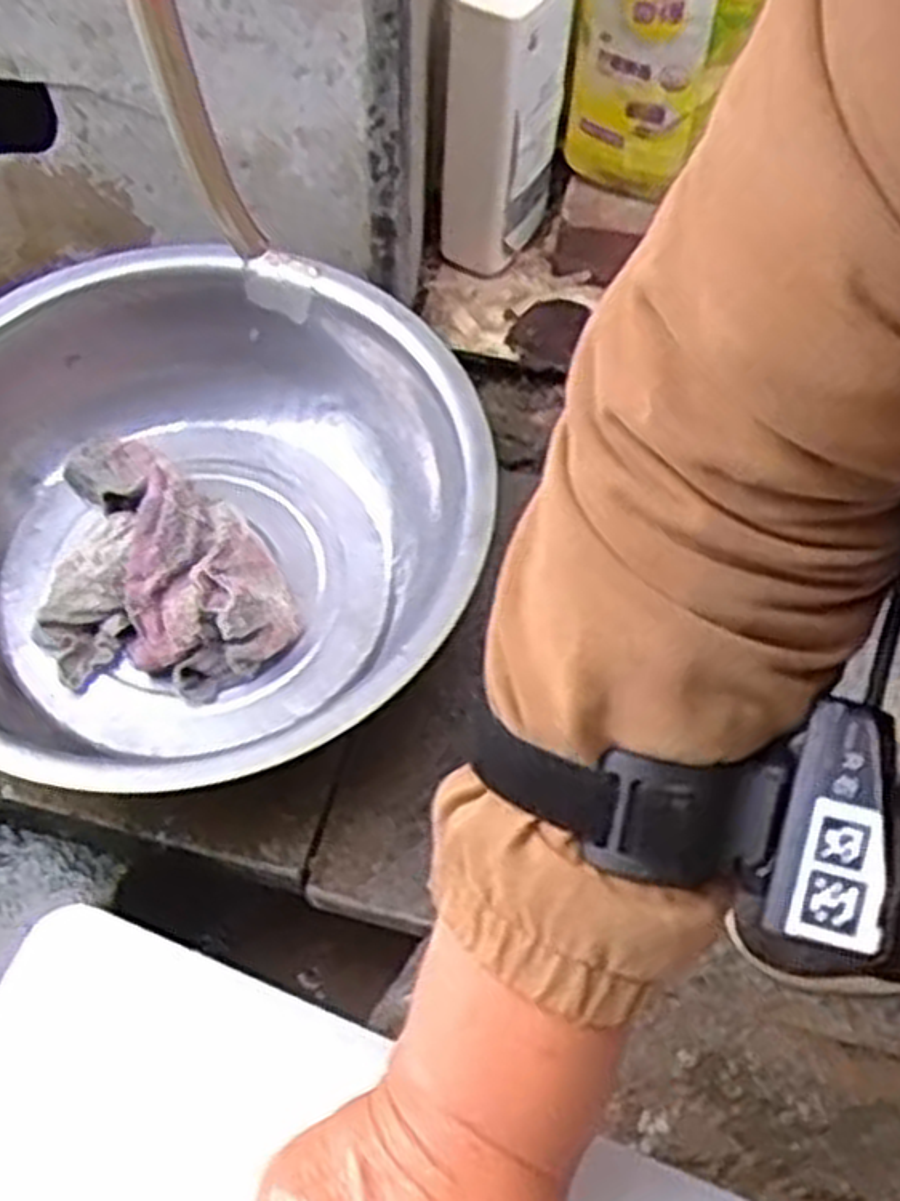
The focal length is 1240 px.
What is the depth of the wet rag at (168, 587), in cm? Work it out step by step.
Edges: (32, 628), (301, 628)
Physical size: about 15.8 cm
Size in pixels = 301 - 32 = 269 px
Distance from the camera = focal length * physical size / size in pixels = 1240 * 15.8 / 269 = 72.8 cm
